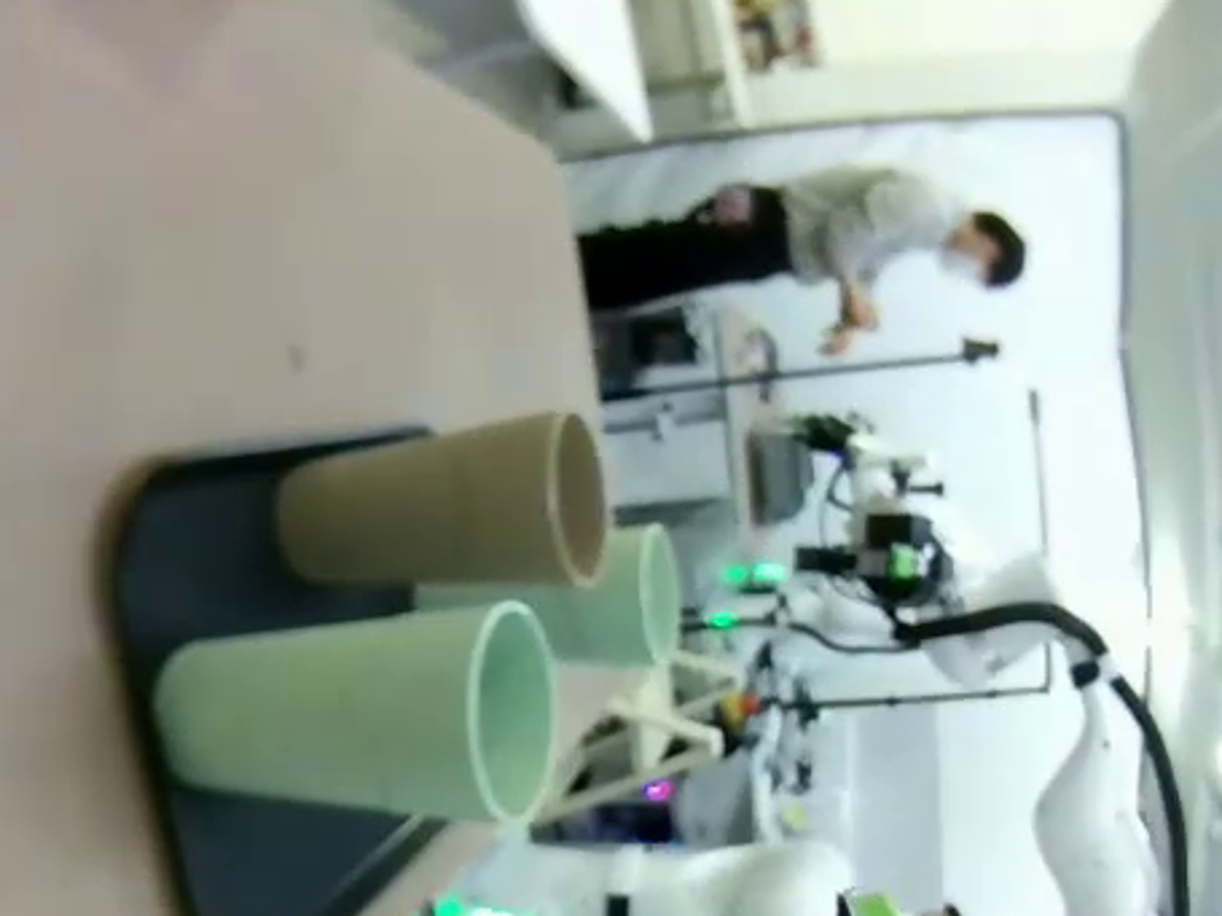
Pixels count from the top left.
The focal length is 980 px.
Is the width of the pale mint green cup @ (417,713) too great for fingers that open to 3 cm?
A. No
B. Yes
B.
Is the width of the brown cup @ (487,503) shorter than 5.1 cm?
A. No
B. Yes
A.
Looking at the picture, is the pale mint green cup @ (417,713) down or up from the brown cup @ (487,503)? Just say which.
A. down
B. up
A.
